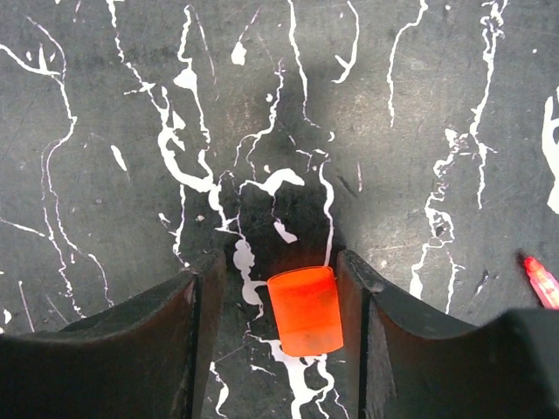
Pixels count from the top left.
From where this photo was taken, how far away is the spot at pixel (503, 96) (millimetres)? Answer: 136 mm.
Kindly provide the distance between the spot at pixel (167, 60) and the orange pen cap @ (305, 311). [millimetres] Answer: 104 mm.
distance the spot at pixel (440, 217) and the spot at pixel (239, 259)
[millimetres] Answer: 82 mm.
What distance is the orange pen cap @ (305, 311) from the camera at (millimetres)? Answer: 141 mm.
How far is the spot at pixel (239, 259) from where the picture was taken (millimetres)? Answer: 154 mm.
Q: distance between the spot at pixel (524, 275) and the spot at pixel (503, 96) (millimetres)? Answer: 73 mm.
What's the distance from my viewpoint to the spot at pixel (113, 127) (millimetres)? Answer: 144 mm.
